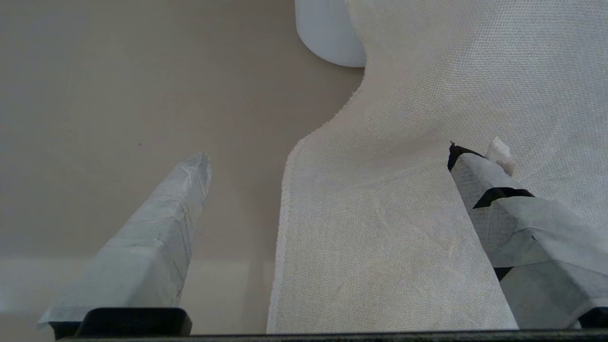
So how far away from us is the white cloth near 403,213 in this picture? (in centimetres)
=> about 23.4 centimetres
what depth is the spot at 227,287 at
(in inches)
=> about 9.6 inches
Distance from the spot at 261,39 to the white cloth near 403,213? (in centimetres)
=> about 22.5 centimetres
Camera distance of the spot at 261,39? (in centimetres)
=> about 31.7 centimetres
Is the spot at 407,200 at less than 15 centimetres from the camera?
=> no
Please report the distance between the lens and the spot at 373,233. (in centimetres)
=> about 23.2 centimetres
